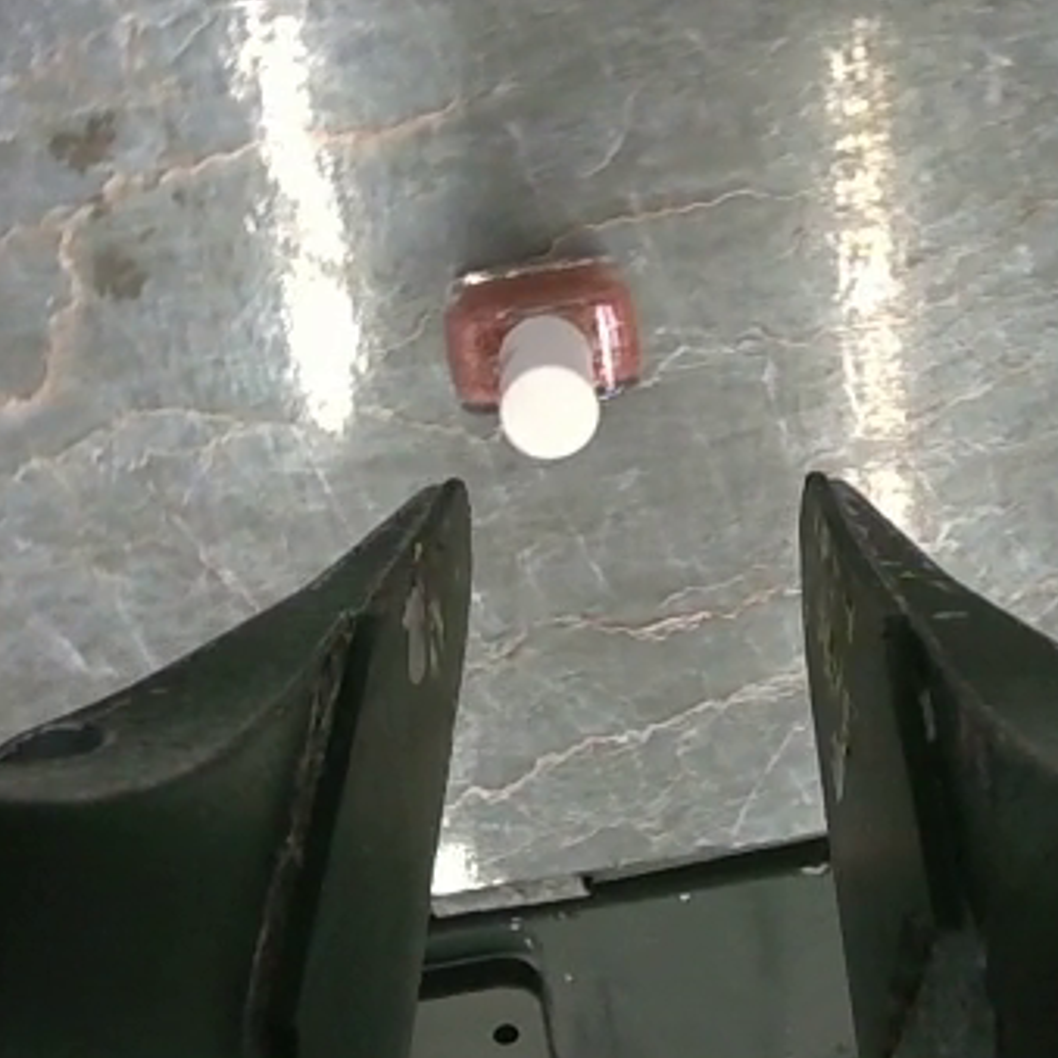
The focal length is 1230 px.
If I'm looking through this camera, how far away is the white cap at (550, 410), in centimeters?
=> 19.1
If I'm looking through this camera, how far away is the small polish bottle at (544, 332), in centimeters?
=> 20.7
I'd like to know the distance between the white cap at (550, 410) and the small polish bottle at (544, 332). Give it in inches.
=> 0.8
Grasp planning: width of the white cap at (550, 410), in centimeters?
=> 1.4
